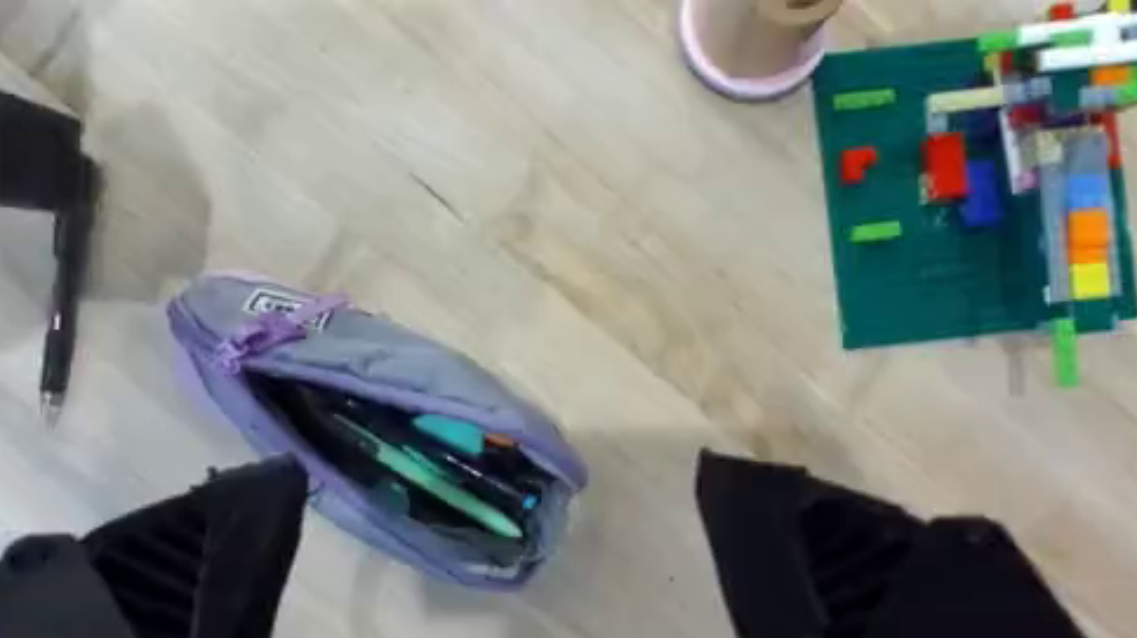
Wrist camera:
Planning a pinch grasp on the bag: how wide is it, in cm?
I'd say 9 centimetres.

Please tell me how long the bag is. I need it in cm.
Roughly 21 centimetres.

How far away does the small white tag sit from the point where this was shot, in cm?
Looks like 41 centimetres.

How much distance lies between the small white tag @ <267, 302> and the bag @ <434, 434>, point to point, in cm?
It comes to 10 centimetres.

